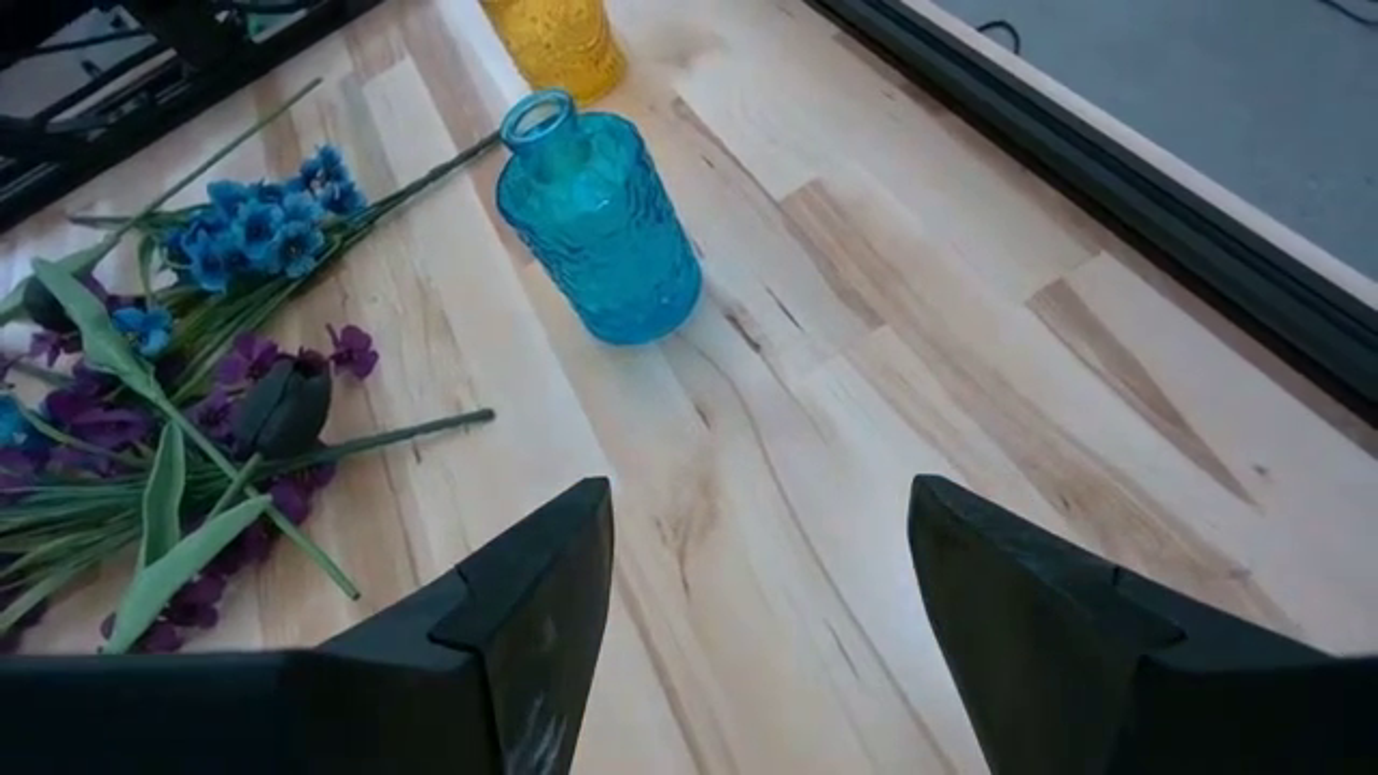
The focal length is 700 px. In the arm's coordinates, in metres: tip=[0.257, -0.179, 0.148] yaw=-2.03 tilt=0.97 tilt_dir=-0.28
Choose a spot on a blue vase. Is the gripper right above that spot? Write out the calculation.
Blue vase: at (601, 227)
Where the gripper would land: (848, 691)
Gap right in the picture ≈ -0.070 m
Gap up in the picture ≈ 0.160 m
Picture right, in the arm's axes = (cos(yaw), sin(yaw)) = (cos(-2.03), sin(-2.03)) = (-0.443, -0.896)
Picture up, in the arm's axes = (-sin(yaw), cos(yaw)) = (0.896, -0.443)
Move = gap right · picture right + gap up · picture up = -0.070 · (-0.443, -0.896) + 0.160 · (0.896, -0.443) = (0.174, -0.008) m
Goal = tip + move = (0.257, -0.179) + (0.174, -0.008) = (0.431, -0.187) m
Length of the move = √(0.174² + (-0.008)²) = 0.174 m
Lined up (within 0.02 m)? 0.174 ≥ 0.02, so no
